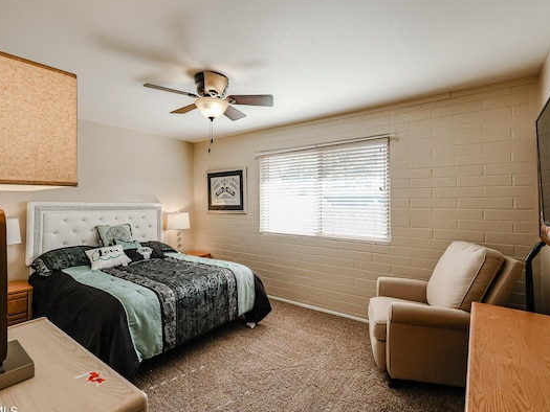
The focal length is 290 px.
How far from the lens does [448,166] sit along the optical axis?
108 inches

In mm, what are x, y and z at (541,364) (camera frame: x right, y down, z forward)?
(1001, 597, 1066)

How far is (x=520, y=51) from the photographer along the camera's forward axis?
206 cm

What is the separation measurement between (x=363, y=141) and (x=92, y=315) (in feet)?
9.85

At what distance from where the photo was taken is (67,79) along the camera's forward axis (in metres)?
0.82

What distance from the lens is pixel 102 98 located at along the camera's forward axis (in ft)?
9.72

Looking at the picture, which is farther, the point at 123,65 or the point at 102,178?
the point at 102,178

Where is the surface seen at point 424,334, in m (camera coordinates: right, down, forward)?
(1.02, 0.87, 1.94)

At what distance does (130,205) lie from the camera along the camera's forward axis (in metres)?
4.11

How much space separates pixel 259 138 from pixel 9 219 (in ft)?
9.68

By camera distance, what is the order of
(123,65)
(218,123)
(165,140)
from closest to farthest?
1. (123,65)
2. (218,123)
3. (165,140)

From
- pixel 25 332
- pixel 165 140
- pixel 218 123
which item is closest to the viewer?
pixel 25 332

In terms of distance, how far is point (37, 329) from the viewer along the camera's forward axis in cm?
107

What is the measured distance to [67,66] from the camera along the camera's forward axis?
2.23m

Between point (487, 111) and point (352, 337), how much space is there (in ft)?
8.07

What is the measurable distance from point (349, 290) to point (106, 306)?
2.45m

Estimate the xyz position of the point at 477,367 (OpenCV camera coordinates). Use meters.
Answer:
(0.75, 0.60, 1.05)

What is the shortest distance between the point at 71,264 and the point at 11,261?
64cm

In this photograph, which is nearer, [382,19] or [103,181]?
[382,19]

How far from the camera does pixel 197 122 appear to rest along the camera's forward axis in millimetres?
3796

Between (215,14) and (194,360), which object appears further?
(194,360)

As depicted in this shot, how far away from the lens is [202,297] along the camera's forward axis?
2.65m

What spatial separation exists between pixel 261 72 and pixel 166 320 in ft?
7.16
